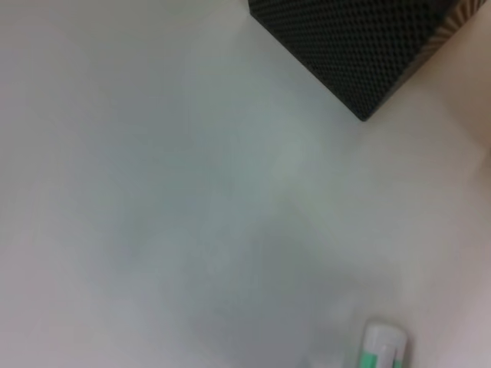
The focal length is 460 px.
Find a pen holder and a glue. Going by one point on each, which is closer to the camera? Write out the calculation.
Pen holder: at (345, 47), depth: about 15.5 cm
Glue: at (380, 348), depth: about 19.1 cm
Depths: 15.5 < 19.1
Answer: pen holder
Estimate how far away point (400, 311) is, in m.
0.19
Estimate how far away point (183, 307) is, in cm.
19.9
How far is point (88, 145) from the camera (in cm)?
20.8
